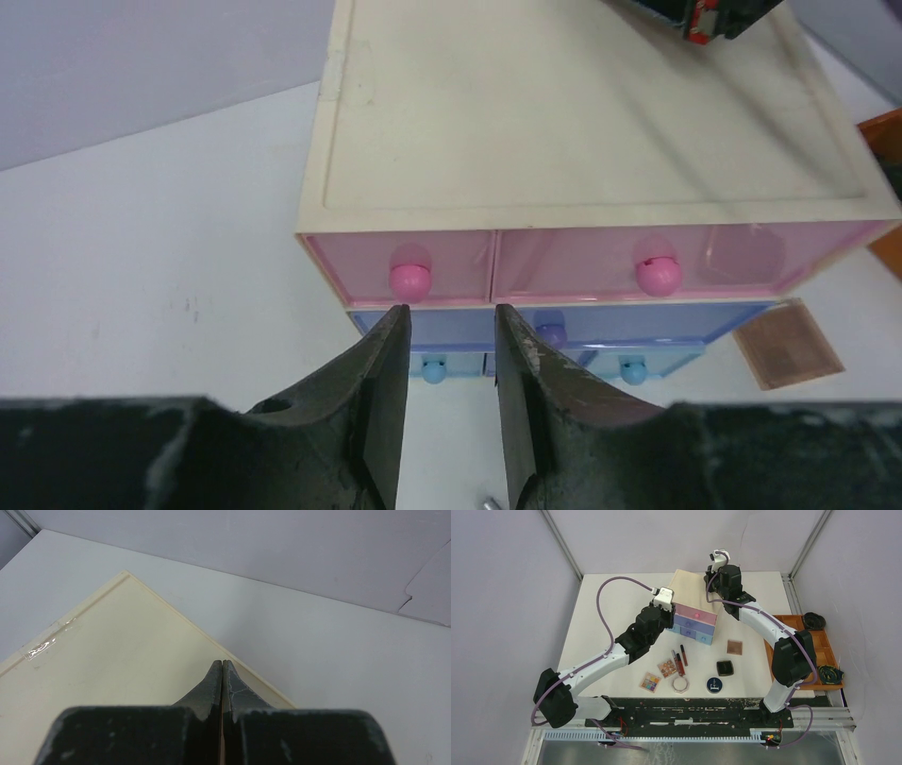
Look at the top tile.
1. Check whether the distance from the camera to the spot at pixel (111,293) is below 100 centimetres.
Yes.
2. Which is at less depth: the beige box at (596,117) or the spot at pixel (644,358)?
The beige box at (596,117), I think.
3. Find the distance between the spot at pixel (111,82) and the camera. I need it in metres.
Looks like 0.465 metres.
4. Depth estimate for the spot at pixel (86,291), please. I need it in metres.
0.426 metres from the camera.
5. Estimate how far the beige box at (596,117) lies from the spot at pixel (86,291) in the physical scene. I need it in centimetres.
Somewhere around 47.7 centimetres.
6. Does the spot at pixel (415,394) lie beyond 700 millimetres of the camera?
No.
